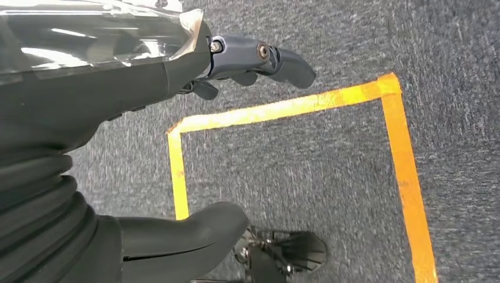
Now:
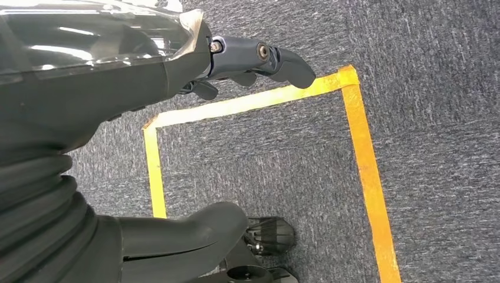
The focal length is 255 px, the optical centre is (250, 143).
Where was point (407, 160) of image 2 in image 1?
[454, 178]
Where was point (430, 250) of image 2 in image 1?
[478, 277]
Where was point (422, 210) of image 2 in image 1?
[470, 233]
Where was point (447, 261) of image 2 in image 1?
out of view
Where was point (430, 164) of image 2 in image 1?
[480, 184]
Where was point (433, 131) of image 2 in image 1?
[485, 147]
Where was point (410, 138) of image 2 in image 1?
[458, 154]
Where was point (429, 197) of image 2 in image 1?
[479, 219]
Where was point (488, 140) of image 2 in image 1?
out of view
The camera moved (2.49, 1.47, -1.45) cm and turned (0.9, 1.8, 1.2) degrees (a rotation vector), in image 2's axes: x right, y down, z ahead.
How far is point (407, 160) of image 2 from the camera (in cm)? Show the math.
Match in image 1: (454, 178)
Lens distortion: small
Corrected for the turn = (454, 178) rotated by (-0.9, -1.8, -1.2) degrees = (442, 177)
Parallax in x = 442 - 407 = 35 px
Pixels from centre = 442 - 250 = 192 px
Depth = (focal length · move right - pixels from centre · move ahead) / parallax = (255 · 2.49 - 192 · (-1.45)) / 35 = (634.95 - (-278.4)) / 35 = 913.35 / 35 = 26.1 cm
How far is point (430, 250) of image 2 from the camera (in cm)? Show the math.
Match in image 1: (478, 277)
Lens distortion: small
Corrected for the turn = (478, 277) rotated by (-0.9, -1.8, -1.2) degrees = (468, 274)
Parallax in x = 468 - 430 = 38 px
Pixels from centre = 468 - 250 = 218 px
Depth = (focal length · move right - pixels from centre · move ahead) / parallax = (255 · 2.49 - 218 · (-1.45)) / 38 = (634.95 - (-316.1)) / 38 = 951.05 / 38 = 25.0 cm
